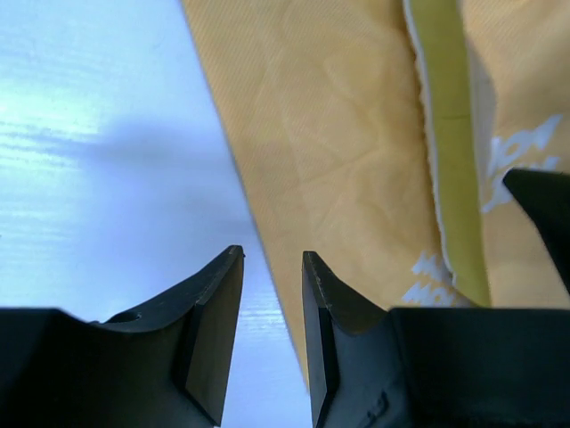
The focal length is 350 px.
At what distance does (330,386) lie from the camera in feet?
0.207

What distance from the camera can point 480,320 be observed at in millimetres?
34

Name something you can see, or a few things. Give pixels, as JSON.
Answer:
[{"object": "pillowcase", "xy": [338, 134]}]

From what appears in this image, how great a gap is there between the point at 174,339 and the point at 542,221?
187 mm

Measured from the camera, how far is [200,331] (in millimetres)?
82

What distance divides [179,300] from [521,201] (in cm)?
18.0

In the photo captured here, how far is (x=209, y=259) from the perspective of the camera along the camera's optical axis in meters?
0.227

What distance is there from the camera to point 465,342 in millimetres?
33

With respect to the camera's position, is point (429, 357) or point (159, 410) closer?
point (429, 357)

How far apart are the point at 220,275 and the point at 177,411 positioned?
0.043 m

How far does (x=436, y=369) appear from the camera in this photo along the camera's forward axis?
3.1 centimetres

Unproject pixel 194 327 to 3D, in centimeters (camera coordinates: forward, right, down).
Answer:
(7.8, -2.0, 2.5)

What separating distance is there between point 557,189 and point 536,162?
0.308 ft

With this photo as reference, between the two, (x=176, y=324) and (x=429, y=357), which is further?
(x=176, y=324)

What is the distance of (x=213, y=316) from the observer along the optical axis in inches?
3.81

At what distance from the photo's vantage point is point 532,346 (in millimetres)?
33

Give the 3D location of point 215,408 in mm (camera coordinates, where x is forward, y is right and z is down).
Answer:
(103, -21, 57)

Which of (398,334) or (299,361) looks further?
(299,361)
